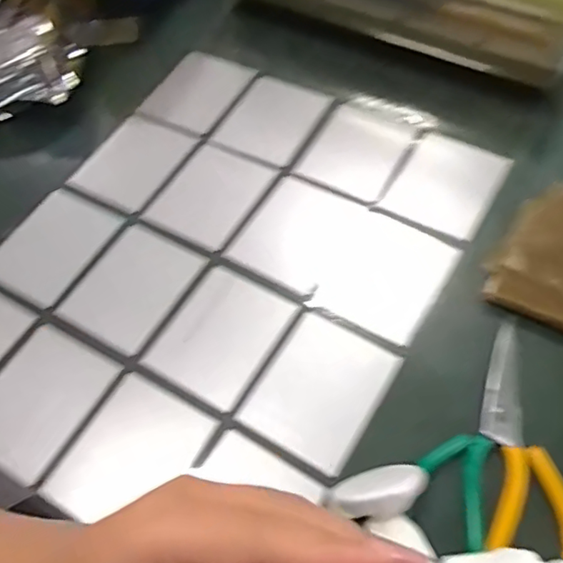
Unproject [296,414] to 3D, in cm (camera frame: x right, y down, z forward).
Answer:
(1.1, 9.4, 39.4)

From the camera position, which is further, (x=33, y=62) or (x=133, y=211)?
(x=33, y=62)

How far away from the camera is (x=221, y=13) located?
2.075 ft

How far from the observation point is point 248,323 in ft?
1.424

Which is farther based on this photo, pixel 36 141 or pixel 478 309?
pixel 36 141

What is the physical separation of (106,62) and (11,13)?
10.4 centimetres

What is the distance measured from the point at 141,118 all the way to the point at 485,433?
423 mm

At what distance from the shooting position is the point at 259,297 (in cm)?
44.7

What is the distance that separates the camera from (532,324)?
41.0cm

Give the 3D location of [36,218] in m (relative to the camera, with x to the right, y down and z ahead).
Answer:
(-0.219, -0.056, 0.506)

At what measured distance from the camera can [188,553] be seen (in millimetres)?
192

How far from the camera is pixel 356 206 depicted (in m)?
0.484

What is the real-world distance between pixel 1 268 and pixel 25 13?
0.976ft

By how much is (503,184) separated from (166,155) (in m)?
0.305

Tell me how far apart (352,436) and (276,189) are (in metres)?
0.225

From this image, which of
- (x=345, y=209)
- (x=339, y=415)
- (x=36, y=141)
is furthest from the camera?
(x=36, y=141)

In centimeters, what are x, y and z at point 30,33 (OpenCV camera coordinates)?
(-25.2, -24.9, 57.5)

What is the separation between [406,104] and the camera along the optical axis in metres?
0.551

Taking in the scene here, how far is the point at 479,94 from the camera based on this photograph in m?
0.547

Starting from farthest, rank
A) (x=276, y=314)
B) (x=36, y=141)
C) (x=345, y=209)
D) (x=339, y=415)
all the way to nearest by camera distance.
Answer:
(x=36, y=141) > (x=345, y=209) > (x=276, y=314) > (x=339, y=415)

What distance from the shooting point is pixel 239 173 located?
0.510 m

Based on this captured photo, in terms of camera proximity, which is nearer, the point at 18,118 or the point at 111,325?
the point at 111,325

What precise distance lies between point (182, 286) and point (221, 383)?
9.2cm
